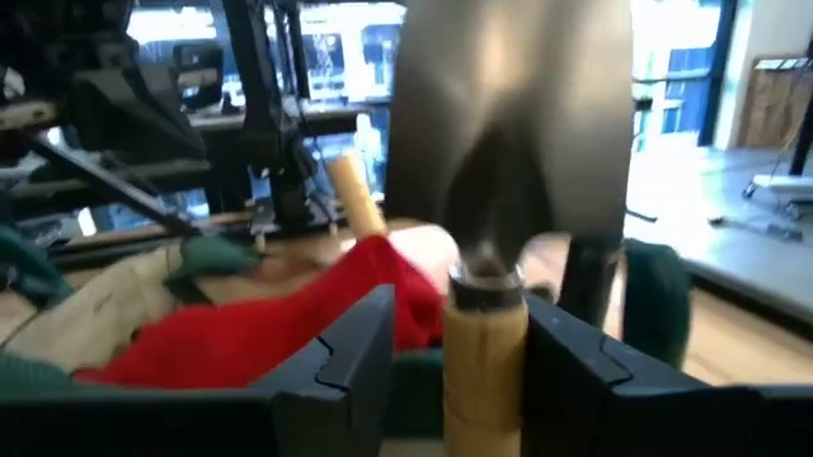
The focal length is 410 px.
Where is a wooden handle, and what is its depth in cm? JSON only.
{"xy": [484, 335], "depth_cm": 7.6}
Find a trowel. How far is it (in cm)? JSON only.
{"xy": [512, 121], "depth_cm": 7.1}
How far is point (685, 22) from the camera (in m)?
3.647
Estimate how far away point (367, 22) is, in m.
3.216
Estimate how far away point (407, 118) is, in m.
0.071
